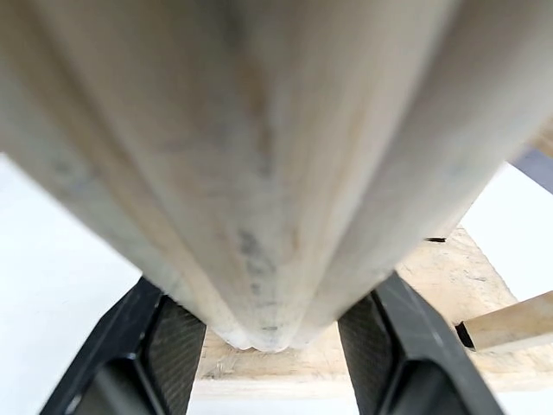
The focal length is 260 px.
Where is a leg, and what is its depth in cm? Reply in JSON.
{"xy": [259, 173], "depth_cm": 3.4}
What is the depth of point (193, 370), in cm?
7.6
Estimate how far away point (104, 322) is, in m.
0.061
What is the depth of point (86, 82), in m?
0.028
